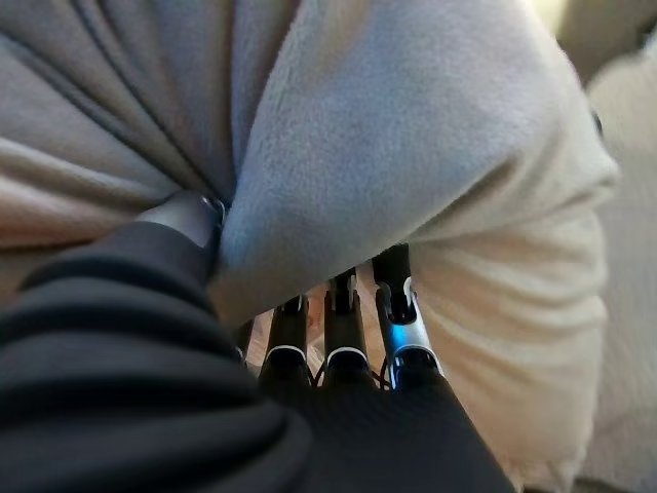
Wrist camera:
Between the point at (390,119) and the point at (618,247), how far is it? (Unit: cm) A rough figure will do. 47
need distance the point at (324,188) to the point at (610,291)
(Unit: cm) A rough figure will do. 46
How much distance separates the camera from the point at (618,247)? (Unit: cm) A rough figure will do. 39
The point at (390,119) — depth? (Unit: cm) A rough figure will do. 8
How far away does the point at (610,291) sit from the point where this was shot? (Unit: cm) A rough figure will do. 37
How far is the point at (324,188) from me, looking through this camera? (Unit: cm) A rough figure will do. 8
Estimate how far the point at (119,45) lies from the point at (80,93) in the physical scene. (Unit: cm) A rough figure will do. 2
